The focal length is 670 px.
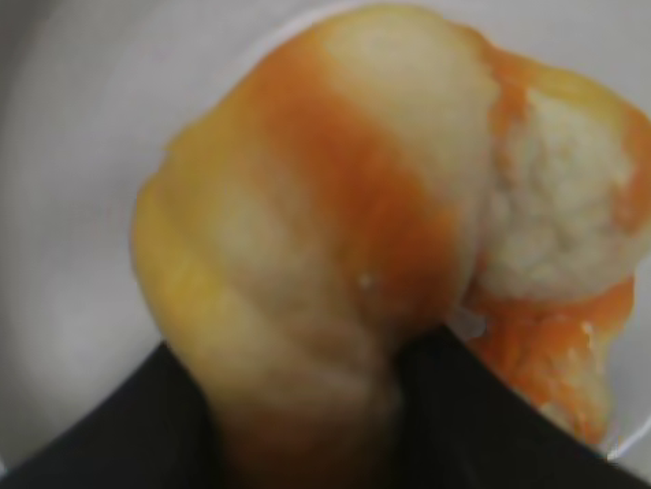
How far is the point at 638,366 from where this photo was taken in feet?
0.455

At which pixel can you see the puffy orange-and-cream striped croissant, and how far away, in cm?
(380,258), 8.1 cm

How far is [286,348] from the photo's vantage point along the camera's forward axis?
3.09 inches

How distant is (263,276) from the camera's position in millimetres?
78

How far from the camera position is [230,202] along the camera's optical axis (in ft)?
0.264

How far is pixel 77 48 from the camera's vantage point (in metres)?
0.126

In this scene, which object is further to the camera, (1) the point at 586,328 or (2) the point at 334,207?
(1) the point at 586,328

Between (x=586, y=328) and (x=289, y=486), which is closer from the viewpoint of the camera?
(x=289, y=486)

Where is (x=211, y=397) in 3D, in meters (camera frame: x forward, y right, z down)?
(0.082, -0.014, 0.018)

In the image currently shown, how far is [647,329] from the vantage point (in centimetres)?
13.7

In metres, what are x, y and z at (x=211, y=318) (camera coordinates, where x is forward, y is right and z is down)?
(0.080, -0.014, 0.009)

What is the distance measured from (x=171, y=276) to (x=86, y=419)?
19 millimetres

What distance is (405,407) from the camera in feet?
0.292

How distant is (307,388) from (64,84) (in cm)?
8.2

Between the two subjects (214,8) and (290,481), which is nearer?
(290,481)

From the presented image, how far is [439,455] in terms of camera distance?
0.237 ft

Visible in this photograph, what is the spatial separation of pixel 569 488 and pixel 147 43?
10.5 cm
